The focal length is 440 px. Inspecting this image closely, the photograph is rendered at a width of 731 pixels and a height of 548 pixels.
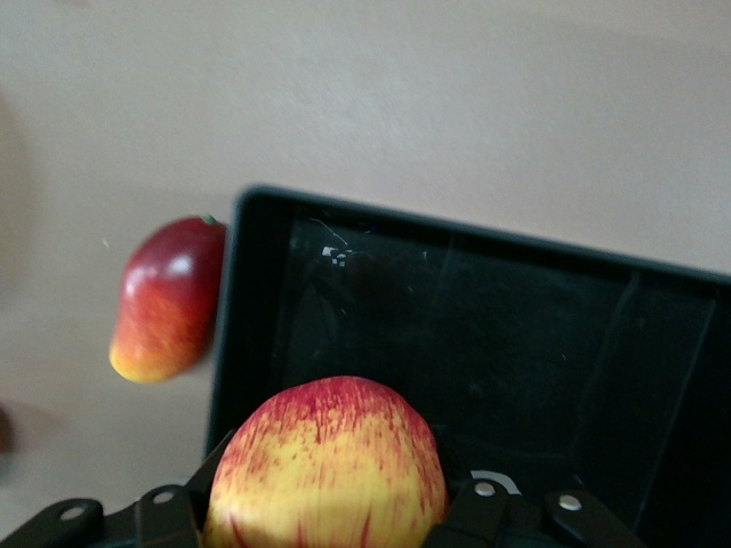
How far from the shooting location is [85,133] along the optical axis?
29.7 cm

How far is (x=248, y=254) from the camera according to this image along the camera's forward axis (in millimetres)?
230

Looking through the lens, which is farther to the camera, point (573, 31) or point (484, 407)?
point (484, 407)

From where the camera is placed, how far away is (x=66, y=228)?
0.310 metres

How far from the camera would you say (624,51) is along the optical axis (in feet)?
0.919

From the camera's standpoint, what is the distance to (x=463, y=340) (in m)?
0.318

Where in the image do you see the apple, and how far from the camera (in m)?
(324,462), 0.102 m

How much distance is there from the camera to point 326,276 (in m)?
0.311

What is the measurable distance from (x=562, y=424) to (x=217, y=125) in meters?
0.326

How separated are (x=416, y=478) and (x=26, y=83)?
1.152ft

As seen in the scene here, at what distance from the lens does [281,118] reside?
0.293 m

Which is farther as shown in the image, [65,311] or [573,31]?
[65,311]

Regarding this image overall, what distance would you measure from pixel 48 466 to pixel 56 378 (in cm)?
7.6

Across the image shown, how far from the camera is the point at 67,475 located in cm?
34.8

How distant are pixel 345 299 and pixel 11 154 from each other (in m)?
0.249

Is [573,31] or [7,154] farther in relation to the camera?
[7,154]

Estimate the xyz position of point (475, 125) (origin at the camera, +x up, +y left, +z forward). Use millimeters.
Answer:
(102, -70, 291)

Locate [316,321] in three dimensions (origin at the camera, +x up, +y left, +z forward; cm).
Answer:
(-3.0, 3.7, 31.8)
